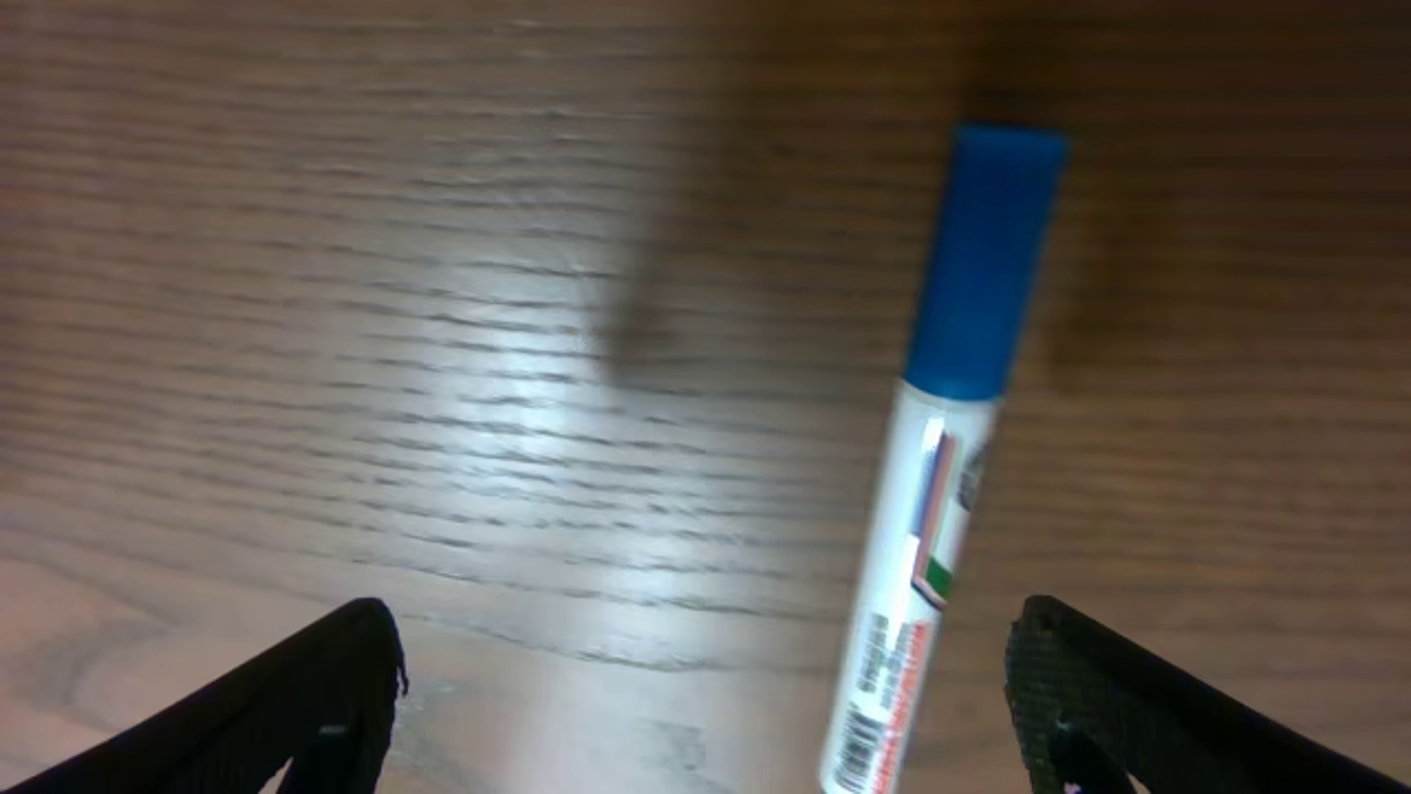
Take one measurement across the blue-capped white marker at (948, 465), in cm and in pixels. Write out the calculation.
Physical size ≈ 1.5 cm
Endpoints: (888, 451), (982, 473)
Size in the image = √((982 - 888)² + (473 - 451)²) = 97 px
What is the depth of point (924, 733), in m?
0.153
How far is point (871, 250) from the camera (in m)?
0.114
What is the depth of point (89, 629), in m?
0.178
